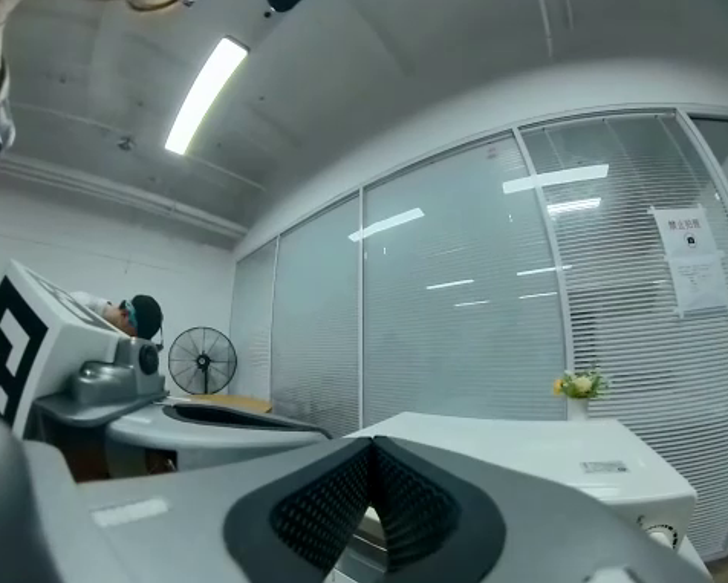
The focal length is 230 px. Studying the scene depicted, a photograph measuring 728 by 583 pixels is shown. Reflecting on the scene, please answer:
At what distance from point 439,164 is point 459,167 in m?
0.141

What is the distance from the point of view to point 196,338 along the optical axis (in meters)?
2.386

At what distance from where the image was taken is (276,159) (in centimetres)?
272.6

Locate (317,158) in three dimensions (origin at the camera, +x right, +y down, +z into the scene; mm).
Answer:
(-480, -1380, 2258)

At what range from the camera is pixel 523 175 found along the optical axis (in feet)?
3.282

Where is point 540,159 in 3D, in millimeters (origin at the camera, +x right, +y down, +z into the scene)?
(881, -702, 945)

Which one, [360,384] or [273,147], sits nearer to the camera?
[360,384]

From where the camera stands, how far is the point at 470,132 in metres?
1.246

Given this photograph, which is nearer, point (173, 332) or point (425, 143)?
point (425, 143)

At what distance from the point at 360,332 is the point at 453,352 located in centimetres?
59.5

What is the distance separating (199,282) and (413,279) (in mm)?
2800

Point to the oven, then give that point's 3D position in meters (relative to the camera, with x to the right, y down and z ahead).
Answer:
(554,449), at (0.233, 0.184, 0.190)

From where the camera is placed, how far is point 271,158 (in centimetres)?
273.9

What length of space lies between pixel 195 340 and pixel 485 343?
2.945 m

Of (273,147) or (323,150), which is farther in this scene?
(273,147)

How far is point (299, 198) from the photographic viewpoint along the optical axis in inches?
90.35

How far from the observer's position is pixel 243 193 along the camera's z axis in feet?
10.200

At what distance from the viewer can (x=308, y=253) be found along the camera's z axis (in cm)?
195.9
